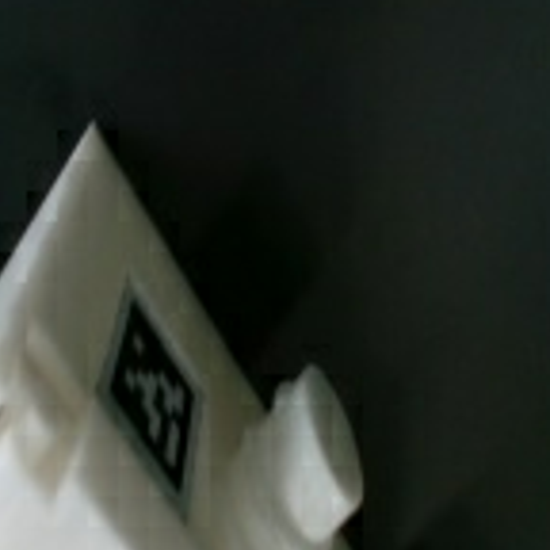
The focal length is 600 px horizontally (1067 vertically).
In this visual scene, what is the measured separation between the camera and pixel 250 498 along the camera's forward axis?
0.131 metres

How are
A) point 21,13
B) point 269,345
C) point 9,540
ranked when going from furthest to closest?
point 269,345
point 21,13
point 9,540

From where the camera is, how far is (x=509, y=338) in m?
0.159

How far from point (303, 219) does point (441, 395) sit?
0.157ft

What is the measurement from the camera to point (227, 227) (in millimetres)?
153

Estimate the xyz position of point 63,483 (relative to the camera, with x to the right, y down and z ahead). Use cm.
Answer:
(-3.7, 2.0, 10.3)

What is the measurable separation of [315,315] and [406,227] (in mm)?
26

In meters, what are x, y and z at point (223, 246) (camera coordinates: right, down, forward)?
(-0.013, -0.004, 0.154)

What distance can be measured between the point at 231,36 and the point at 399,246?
5.1 cm

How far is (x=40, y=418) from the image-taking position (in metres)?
0.103

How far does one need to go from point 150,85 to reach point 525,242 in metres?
0.093

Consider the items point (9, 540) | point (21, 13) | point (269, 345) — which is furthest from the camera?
point (269, 345)

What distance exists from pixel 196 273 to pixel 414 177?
2.21 inches

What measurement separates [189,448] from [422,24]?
0.243ft

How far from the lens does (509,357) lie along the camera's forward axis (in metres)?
0.161

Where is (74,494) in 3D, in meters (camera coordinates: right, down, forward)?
(-0.035, 0.022, 0.103)

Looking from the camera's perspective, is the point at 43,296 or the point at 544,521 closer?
the point at 43,296

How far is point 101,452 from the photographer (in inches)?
4.29

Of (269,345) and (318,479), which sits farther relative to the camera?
(269,345)

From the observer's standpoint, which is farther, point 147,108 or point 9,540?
point 147,108

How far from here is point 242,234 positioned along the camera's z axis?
15.3cm

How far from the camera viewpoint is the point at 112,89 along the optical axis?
0.469ft

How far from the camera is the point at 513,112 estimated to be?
142 millimetres
